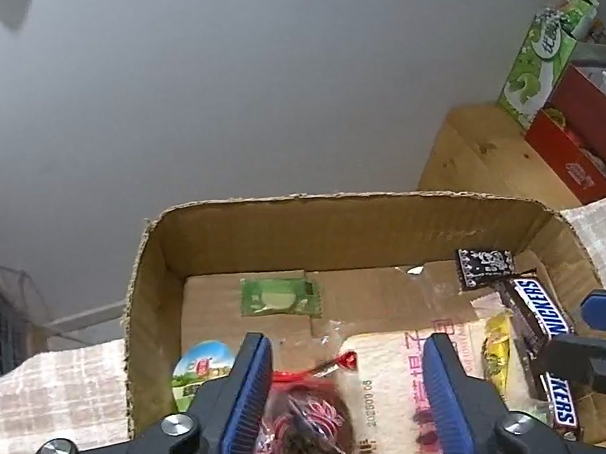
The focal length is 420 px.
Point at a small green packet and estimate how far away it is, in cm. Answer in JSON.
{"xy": [281, 295], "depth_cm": 24.9}
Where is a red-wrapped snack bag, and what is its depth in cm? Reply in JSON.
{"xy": [308, 431], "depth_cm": 16.4}
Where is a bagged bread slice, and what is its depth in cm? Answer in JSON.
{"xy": [397, 397], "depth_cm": 18.9}
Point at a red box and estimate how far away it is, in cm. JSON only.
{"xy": [603, 143], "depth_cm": 68.4}
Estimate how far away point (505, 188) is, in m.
0.750
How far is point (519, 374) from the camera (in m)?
0.211
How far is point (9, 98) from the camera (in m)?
0.409
